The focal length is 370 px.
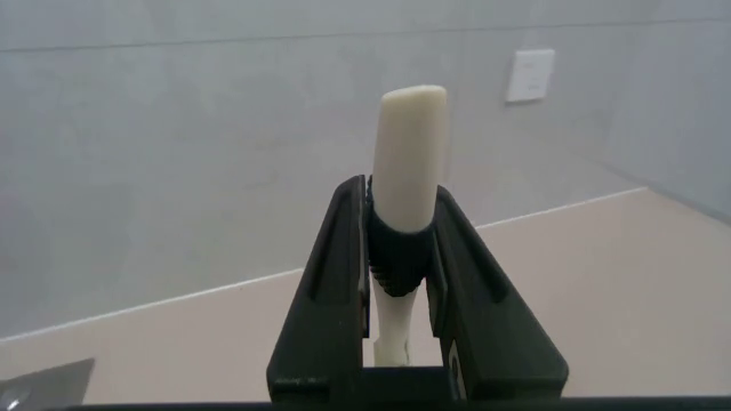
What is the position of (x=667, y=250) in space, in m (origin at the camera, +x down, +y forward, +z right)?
(0.076, 0.725, 0.599)

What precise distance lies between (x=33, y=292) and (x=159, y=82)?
34.6cm

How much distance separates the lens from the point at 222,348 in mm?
491

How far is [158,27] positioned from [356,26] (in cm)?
23.3

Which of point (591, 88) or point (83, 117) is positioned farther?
point (591, 88)

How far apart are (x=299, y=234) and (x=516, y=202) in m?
0.461

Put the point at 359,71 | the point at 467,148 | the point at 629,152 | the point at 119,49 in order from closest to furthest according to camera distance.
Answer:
the point at 119,49 → the point at 359,71 → the point at 467,148 → the point at 629,152

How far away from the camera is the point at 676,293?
61.9cm

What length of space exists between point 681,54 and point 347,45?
0.691 meters

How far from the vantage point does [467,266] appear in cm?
7.7

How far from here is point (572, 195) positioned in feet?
2.760

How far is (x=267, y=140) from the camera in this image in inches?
20.34

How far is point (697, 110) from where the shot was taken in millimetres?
834

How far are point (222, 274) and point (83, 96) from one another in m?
0.311

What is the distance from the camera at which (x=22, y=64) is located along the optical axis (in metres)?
0.380

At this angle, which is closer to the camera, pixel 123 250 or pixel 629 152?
pixel 123 250

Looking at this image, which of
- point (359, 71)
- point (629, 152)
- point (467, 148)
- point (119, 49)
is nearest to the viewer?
point (119, 49)

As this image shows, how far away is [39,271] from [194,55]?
361 millimetres

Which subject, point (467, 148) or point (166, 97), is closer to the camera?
point (166, 97)

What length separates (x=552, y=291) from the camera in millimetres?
609

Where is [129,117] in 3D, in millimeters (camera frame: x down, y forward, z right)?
(-114, 439, -280)

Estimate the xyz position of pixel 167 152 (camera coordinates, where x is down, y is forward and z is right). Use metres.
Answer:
(-0.077, 0.476, -0.254)

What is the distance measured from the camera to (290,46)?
46.3 centimetres
